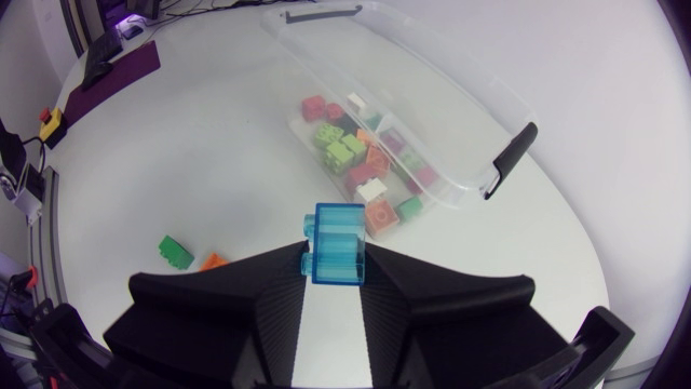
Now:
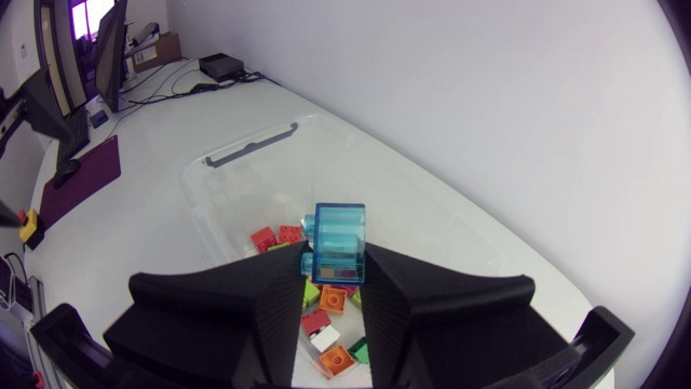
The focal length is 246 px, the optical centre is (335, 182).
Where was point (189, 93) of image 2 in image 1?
[231, 7]
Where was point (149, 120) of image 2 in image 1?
[189, 28]
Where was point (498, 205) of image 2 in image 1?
hidden
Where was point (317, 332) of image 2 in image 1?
[364, 183]
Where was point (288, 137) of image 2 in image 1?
[353, 16]
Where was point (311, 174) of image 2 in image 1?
[365, 54]
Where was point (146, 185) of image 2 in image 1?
[189, 73]
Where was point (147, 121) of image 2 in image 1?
[187, 29]
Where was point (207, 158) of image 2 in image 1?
[286, 12]
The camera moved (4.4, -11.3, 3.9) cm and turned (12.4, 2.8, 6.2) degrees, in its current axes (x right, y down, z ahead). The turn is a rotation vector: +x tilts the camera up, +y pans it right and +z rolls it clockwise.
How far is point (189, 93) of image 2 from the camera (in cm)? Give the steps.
Same point in image 1: (231, 7)
Lens distortion: too large to triangulate
Depth by eye ≈ 71.2 cm
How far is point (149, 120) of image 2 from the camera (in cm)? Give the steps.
Same point in image 1: (189, 28)
Lens distortion: too large to triangulate
Depth by eye ≈ 59.0 cm
